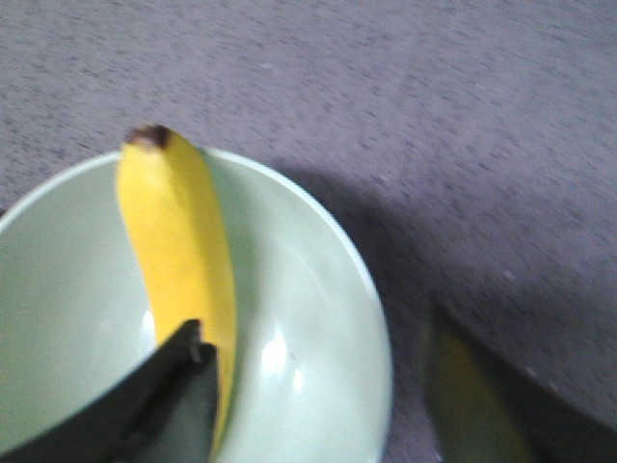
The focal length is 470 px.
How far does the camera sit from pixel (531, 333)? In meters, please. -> Roughly 0.271 meters.
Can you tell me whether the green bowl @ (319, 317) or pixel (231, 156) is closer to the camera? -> Pixel (231, 156), I think.
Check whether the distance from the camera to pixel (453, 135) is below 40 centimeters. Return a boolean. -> true
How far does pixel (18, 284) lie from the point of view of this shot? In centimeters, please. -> Its depth is about 23.1 centimeters.
